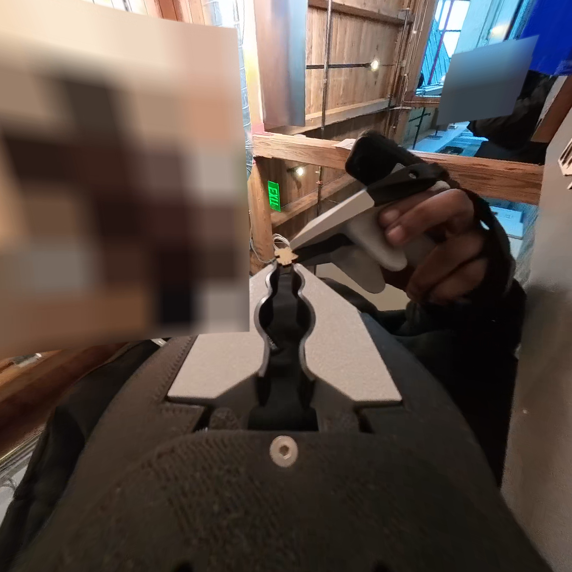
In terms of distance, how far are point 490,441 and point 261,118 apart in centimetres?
296.7

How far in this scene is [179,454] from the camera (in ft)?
0.162

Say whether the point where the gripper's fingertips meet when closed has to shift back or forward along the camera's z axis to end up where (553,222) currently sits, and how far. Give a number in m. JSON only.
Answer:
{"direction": "forward", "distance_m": 0.066}

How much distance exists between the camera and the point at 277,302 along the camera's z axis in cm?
30.3

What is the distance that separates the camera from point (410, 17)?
442.3 centimetres

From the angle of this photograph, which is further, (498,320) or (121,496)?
(498,320)

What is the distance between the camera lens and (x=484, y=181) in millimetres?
1508

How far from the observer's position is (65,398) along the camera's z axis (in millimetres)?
243

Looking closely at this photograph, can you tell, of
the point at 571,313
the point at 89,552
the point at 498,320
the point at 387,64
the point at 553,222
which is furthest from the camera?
the point at 387,64

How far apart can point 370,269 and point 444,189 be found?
8.9 cm

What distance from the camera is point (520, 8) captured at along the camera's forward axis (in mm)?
4595

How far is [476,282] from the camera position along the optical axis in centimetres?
16.6

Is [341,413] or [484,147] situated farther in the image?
[484,147]

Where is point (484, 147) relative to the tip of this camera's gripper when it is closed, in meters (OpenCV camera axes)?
(1.616, -1.111, 1.803)

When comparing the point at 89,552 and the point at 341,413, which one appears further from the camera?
the point at 341,413

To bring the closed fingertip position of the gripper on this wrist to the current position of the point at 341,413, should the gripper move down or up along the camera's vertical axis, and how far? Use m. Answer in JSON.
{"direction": "down", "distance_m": 0.046}

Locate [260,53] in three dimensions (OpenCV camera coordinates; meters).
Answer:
(-0.231, -2.110, 2.178)

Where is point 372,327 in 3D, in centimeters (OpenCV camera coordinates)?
(3.1, 1.5, 8.7)

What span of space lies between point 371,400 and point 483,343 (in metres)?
0.178

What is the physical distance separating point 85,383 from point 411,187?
356mm

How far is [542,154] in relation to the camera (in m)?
1.588

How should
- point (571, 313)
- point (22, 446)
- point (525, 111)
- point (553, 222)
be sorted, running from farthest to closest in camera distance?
point (22, 446)
point (525, 111)
point (553, 222)
point (571, 313)

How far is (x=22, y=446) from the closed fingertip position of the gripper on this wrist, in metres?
2.811

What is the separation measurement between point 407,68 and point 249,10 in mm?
4562

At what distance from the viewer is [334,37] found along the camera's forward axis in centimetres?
354.1

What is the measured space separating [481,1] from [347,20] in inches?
129.89

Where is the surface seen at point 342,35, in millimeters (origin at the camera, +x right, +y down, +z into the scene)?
(848, -3791, 3625)
